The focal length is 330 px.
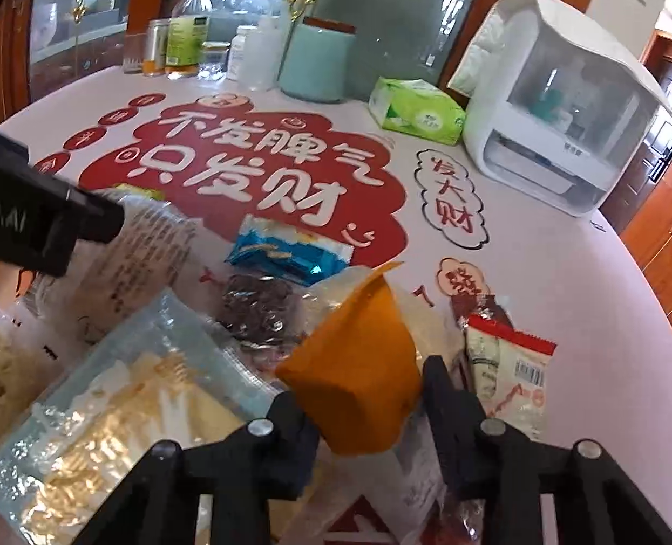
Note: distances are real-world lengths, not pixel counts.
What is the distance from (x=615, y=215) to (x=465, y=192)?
2.724 meters

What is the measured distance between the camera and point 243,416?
0.369 feet

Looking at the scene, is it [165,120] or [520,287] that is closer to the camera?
[520,287]

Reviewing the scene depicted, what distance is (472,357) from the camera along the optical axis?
0.540 feet

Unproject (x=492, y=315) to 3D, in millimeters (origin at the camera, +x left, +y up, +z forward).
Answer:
(-105, -29, 205)

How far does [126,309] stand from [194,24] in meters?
0.533

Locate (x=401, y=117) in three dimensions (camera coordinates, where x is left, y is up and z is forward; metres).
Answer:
(-0.089, 0.223, 0.429)

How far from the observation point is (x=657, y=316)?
305 mm

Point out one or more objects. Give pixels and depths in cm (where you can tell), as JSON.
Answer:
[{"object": "orange packet", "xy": [358, 366]}, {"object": "large pale blue bag", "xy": [121, 409], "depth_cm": 9.4}, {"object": "blue packet", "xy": [288, 253], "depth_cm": 19.8}, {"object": "dark packet", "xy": [261, 307], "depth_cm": 17.1}]

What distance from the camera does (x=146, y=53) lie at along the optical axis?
0.436m

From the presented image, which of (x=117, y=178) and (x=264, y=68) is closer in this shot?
(x=117, y=178)

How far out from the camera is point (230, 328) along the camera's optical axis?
163 mm

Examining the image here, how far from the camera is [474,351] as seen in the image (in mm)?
168

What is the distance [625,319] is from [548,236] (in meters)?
0.147

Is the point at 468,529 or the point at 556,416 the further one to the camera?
the point at 556,416

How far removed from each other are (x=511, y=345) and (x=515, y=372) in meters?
0.018

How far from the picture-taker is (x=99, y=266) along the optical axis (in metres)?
0.132

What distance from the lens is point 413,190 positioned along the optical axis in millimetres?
336
